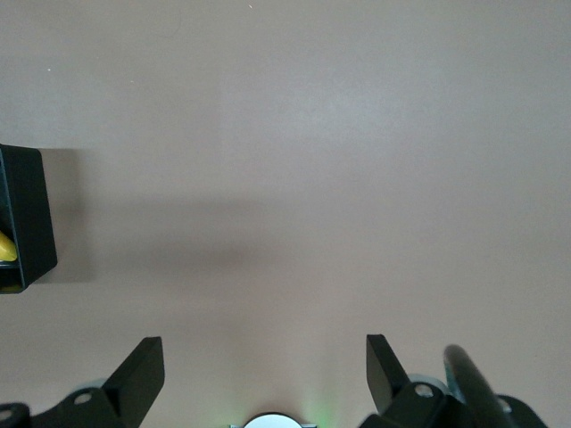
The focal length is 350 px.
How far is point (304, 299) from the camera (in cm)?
68.2
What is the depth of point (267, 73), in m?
0.600
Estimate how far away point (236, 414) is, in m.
0.731
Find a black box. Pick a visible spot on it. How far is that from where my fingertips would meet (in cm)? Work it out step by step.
Where the fingertips would meet: pixel (265, 341), depth ≈ 16.4 cm
Black box: pixel (25, 214), depth ≈ 55.7 cm
Ahead = object depth - fingertip depth = 55.7 - 16.4 = 39.3 cm
Right of the fingertips ≈ -41.7 cm
Down from the fingertips ≈ -6.1 cm
Distance = sqrt(ahead^2 + right^2 + down^2) = sqrt(39.3^2 + (-41.7)^2 + (-6.1)^2) = 57.6 cm
